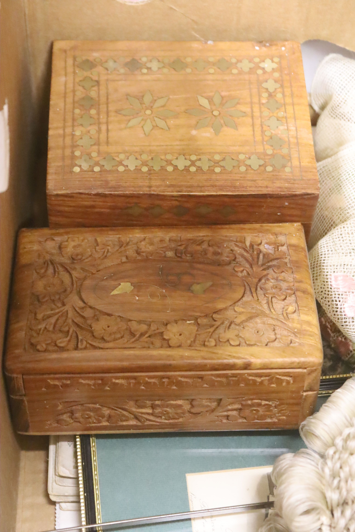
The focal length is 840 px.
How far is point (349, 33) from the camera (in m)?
0.64
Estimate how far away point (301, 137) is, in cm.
58.9
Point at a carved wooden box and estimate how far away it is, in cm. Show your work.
Location: (163, 330)
Endpoints: (9, 334), (316, 324)
Size in pixels = √((316 - 9)² + (334 - 324)²) = 307 px
Actual size ≈ 19.7 cm
Depth = focal length × actual size / size in pixels = 840 × 19.7 / 307 = 53.9 cm
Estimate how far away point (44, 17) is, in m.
0.62
